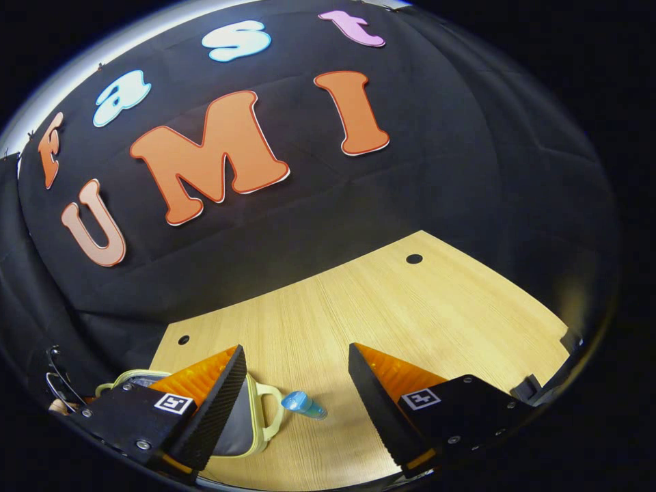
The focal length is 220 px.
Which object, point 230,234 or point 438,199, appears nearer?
point 230,234

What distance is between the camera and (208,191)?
18.52 inches

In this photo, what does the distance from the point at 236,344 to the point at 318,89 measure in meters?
0.805

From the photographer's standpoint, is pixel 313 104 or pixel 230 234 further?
pixel 230 234

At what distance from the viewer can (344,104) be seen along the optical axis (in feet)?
1.511

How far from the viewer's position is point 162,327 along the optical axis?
633mm

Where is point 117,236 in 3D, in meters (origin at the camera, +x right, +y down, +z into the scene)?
(-0.605, -0.041, 0.416)

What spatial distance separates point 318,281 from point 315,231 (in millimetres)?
185

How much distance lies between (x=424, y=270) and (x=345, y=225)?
0.281 metres

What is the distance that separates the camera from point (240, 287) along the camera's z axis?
0.660 metres

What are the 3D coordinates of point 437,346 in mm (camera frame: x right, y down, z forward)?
(237, 227, 368)

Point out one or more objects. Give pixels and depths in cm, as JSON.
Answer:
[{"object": "bottle", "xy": [303, 404], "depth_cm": 22.9}]

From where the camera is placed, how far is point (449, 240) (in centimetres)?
83.8

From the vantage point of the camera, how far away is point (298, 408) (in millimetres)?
224

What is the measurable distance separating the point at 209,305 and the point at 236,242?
309 millimetres

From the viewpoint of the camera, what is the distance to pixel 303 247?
0.653 metres

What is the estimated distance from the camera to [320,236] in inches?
25.63
